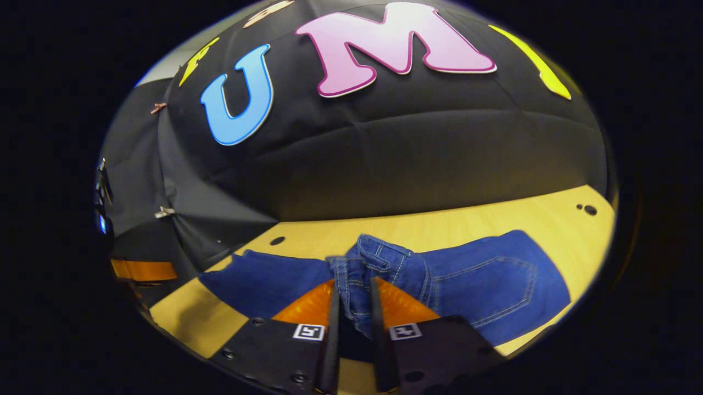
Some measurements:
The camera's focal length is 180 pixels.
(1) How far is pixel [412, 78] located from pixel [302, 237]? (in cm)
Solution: 48.6 cm
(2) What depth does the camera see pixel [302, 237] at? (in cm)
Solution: 44.8 cm
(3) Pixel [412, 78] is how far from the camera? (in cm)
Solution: 22.4 cm
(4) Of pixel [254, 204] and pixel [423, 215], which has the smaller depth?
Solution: pixel [423, 215]
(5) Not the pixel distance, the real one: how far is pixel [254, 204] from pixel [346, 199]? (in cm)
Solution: 35.8 cm
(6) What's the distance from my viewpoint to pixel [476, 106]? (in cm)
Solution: 21.2 cm
